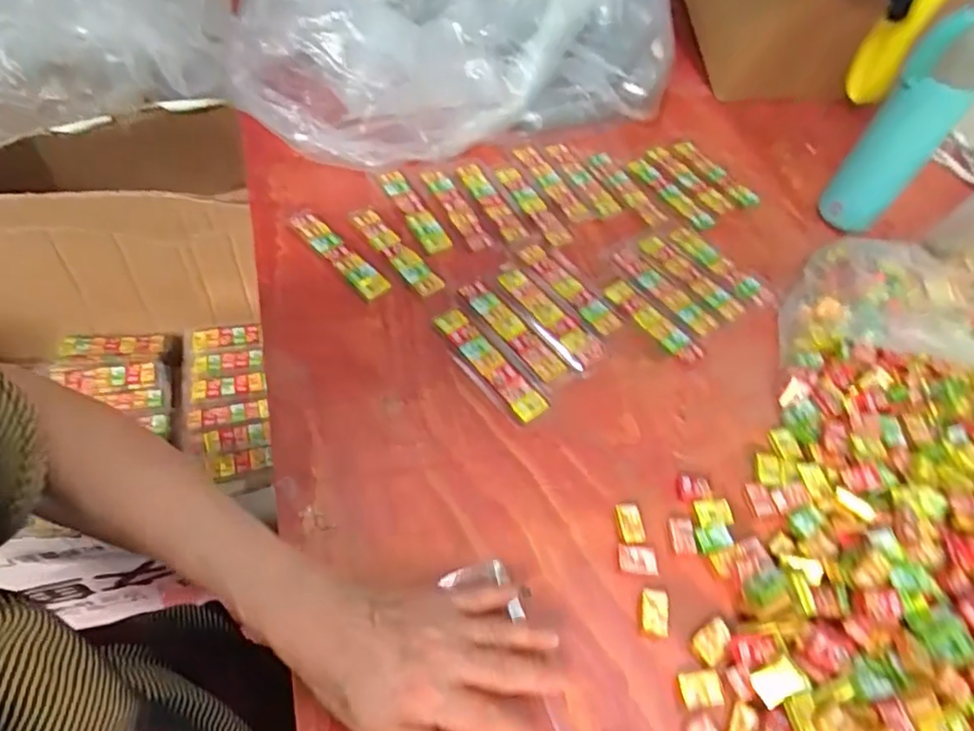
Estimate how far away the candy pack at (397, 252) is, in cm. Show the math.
Edge pixels: (357, 211), (435, 293)
Physical span: about 10.4 cm
Apparent span = sqrt((435 - 357)^2 + (293 - 211)^2) = 113 px
Focal length: about 590 px
Depth = focal length * physical span / apparent span = 590 * 10.4 / 113 = 54.3 cm
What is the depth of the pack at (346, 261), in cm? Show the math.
Edge pixels: (296, 213), (382, 295)
Physical span: about 10.7 cm
Apparent span = sqrt((382 - 296)^2 + (295 - 213)^2) = 119 px
Depth = focal length * physical span / apparent span = 590 * 10.7 / 119 = 53.1 cm
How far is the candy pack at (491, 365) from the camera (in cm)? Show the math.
Edge pixels: (438, 316), (537, 417)
Physical span: about 11.5 cm
Apparent span = sqrt((537 - 438)^2 + (417 - 316)^2) = 141 px
Depth = focal length * physical span / apparent span = 590 * 11.5 / 141 = 48.1 cm
